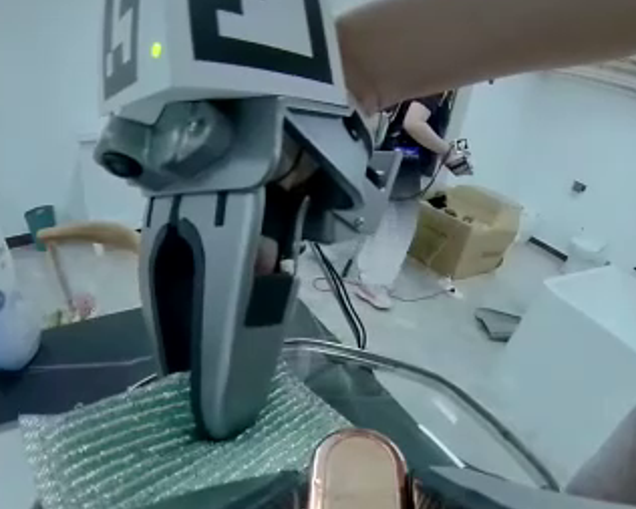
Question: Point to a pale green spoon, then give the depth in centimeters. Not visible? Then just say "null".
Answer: null

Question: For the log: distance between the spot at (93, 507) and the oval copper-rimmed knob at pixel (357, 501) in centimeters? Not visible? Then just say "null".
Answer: 11.5 centimetres

